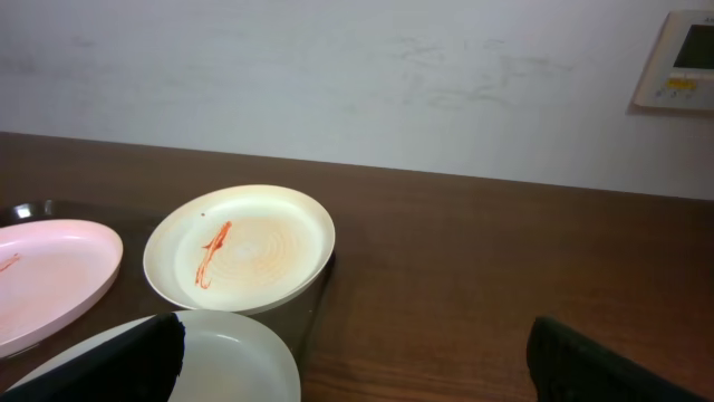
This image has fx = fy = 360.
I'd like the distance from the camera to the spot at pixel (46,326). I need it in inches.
The depth is 11.4in.
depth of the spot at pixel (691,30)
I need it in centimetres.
Looks like 46.7cm.
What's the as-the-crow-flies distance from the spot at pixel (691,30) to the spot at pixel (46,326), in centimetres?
That's roughly 77.7cm.
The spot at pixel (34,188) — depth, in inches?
It's 20.1in away.
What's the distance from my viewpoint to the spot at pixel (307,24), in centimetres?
53.3cm, roughly.
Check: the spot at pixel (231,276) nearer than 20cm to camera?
No.
